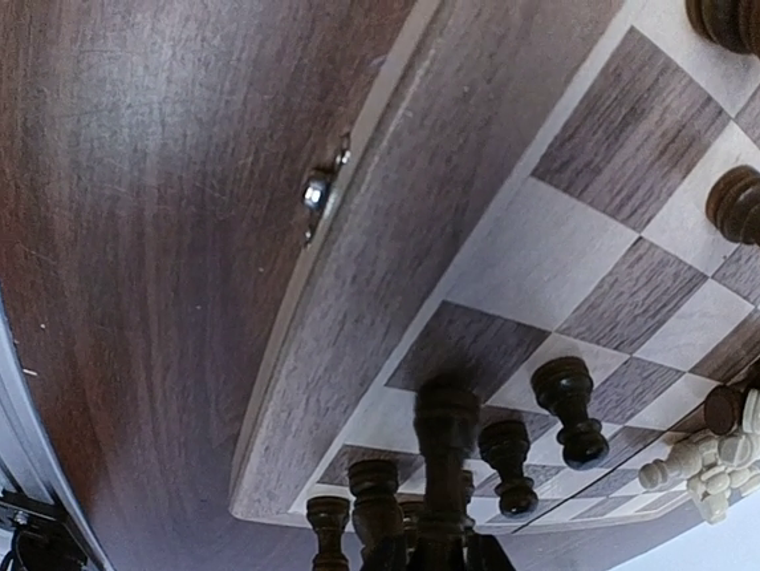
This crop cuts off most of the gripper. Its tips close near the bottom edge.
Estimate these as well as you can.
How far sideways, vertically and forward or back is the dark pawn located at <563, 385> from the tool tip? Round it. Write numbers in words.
right three centimetres, up three centimetres, forward three centimetres
